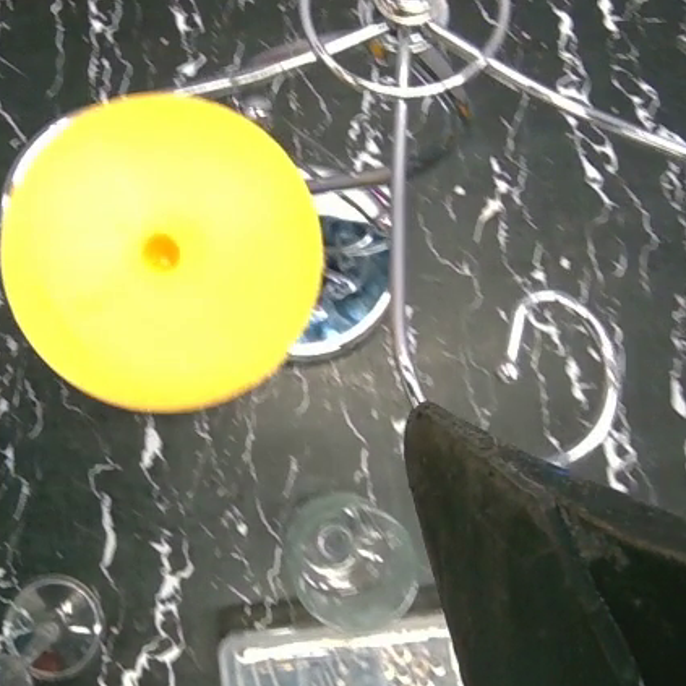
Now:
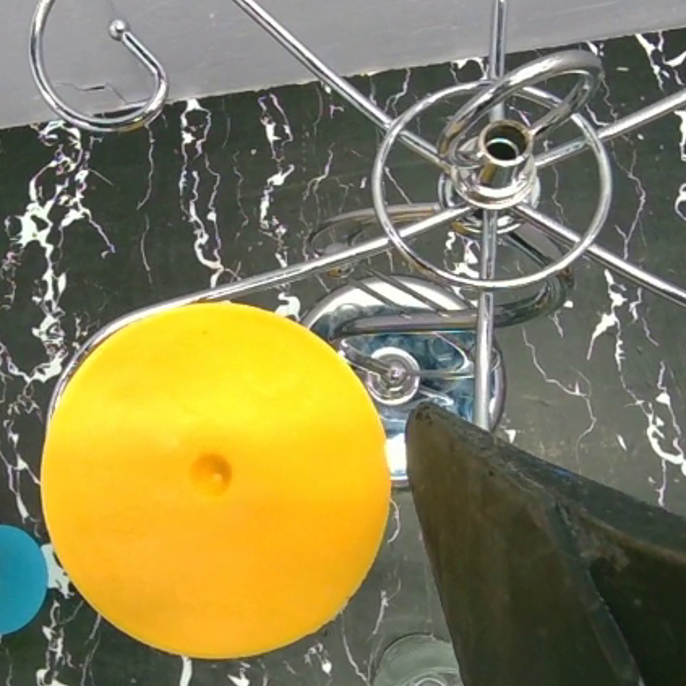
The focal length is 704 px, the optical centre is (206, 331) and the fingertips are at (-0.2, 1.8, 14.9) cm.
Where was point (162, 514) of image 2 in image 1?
[119, 288]
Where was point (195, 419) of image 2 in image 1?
[146, 202]
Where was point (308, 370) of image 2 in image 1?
[251, 155]
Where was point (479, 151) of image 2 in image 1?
out of view
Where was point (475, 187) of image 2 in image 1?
[394, 0]
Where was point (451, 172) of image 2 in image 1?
out of view
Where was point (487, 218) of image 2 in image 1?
[402, 36]
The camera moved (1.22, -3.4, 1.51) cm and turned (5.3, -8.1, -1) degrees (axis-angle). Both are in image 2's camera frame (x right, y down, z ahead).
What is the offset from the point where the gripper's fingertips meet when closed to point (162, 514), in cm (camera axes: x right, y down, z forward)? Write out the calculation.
In image 1: (119, 288)
Lens distortion: small
With the camera's turn undone = (119, 288) rotated by (-5.3, 8.1, 1) degrees = (219, 353)
Disparity in y = 353 - 514 = -161 px
Pixels from centre = 353 - 331 = 22 px
Depth = (focal length * move down - pixels from centre * move ahead) / disparity = (704 * (-3.4) - 22 * 1.51) / (-161) = (-2393.6 - 33.22) / (-161) = -2426.82 / (-161) = 15.1 cm
Right of the camera = (x - centre x) * depth / focal length = (162 - 206) * 15.1 / 704 = -0.9 cm
Down from the camera = (y - centre y) * depth / focal length = (514 - 331) * 15.1 / 704 = 3.9 cm
Offset = (right, down, depth) - fingertips = (-0.9, 3.9, 15.1) - (-0.2, 1.8, 14.9) = (-0.7, 2.1, 0.2) cm
Would closing now pinch that exact spot? maybe
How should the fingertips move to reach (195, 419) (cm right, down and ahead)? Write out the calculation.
In image 1: (146, 202)
Lens distortion: small
With the camera's turn undone = (146, 202) rotated by (-5.3, 8.1, 1) degrees = (248, 268)
Disparity in y = 268 - 419 = -151 px
Pixels from centre = 268 - 331 = -63 px
Depth = (focal length * move down - pixels from centre * move ahead) / disparity = (704 * (-3.4) - (-63) * 1.51) / (-151) = (-2393.6 - (-95.13)) / (-151) = -2298.47 / (-151) = 15.2 cm
Right of the camera = (x - centre x) * depth / focal length = (195 - 206) * 15.2 / 704 = -0.2 cm
Down from the camera = (y - centre y) * depth / focal length = (419 - 331) * 15.2 / 704 = 1.9 cm
Offset = (right, down, depth) - fingertips = (-0.2, 1.9, 15.2) - (-0.2, 1.8, 14.9) = (0.0, 0.1, 0.3) cm
Would closing now pinch that exact spot? yes
